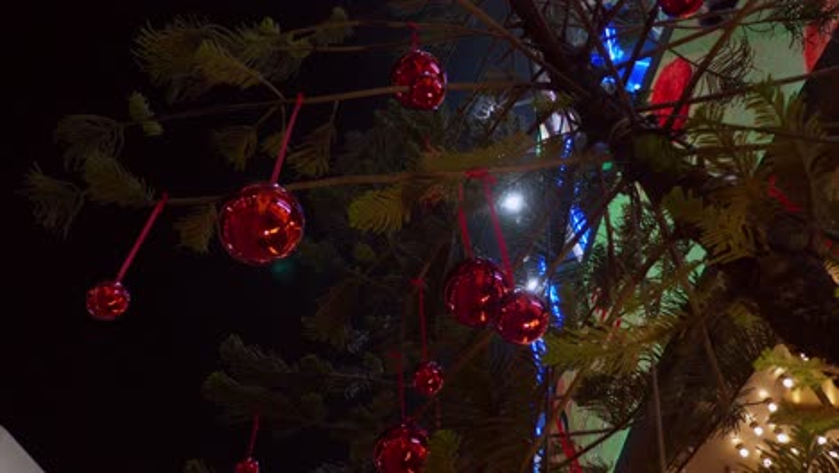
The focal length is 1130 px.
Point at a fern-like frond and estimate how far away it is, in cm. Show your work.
Position in the image: (608, 346)
Edges: (544, 355), (678, 326)
Size in the image = sqrt((678 - 544)^2 + (355 - 326)^2) = 137 px
Real size ≈ 11.7 cm
Distance = focal length * real size / size in the image = 1130 * 11.7 / 137 = 96.5 cm
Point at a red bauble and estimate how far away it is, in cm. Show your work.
Position in the image: (260, 224)
Edges: (223, 242), (300, 206)
Size in the image = sqrt((300 - 223)^2 + (242 - 206)^2) = 85 px
Real size ≈ 8.2 cm
Distance = focal length * real size / size in the image = 1130 * 8.2 / 85 = 109.0 cm
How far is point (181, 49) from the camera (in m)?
1.183
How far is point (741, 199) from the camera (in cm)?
92.9
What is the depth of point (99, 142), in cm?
122.9
